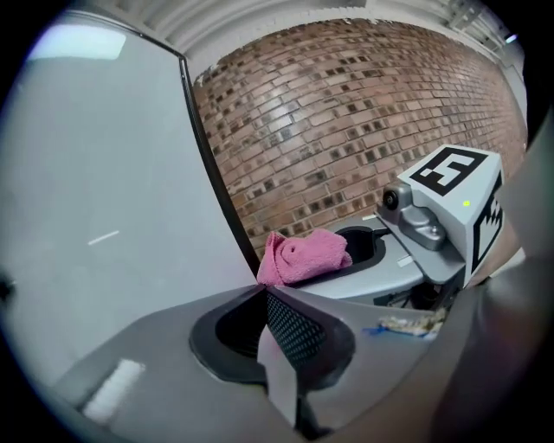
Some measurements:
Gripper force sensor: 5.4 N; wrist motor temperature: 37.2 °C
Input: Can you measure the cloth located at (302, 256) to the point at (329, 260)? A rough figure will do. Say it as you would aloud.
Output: Eighteen millimetres
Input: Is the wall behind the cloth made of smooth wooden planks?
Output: No, the wall behind the cloth is made of bricks.
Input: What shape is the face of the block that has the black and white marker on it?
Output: Roughly square
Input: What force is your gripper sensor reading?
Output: My gripper force sensor is reading 5.4 N.
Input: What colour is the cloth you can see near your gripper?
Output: The cloth is pink.
